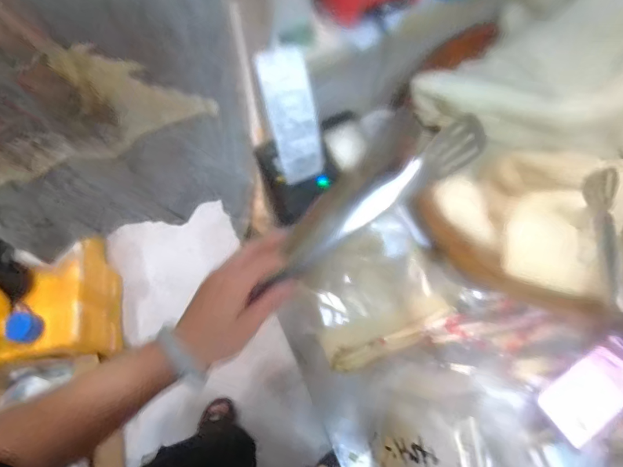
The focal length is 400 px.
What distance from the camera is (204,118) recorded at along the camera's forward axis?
53.8cm

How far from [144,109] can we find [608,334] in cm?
67.3

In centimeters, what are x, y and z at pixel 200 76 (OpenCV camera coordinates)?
(-13.4, -18.9, 47.2)

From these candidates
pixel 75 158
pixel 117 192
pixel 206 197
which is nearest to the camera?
pixel 75 158

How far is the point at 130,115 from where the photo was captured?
0.490 metres

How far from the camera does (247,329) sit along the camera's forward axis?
340 mm

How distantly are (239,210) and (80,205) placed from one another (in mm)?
255

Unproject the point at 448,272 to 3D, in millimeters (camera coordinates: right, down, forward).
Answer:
(205, 59, 611)

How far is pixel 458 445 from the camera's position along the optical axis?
0.454m

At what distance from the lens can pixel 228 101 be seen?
0.485 meters

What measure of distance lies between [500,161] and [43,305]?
3.919ft

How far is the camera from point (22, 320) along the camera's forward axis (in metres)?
1.049

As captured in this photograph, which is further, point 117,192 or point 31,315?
point 31,315

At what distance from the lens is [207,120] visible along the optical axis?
0.542 meters

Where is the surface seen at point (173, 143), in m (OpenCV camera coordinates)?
(-0.199, -0.130, 0.563)

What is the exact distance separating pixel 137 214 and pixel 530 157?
1.990 ft

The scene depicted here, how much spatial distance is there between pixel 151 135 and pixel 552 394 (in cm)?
63.6

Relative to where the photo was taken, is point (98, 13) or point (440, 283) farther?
point (440, 283)

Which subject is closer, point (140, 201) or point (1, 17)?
point (1, 17)

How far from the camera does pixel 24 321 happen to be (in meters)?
1.051

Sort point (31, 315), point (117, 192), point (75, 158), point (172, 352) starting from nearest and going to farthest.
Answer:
point (172, 352) < point (75, 158) < point (117, 192) < point (31, 315)

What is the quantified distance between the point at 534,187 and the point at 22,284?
1274 millimetres

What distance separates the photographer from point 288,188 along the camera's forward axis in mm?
575
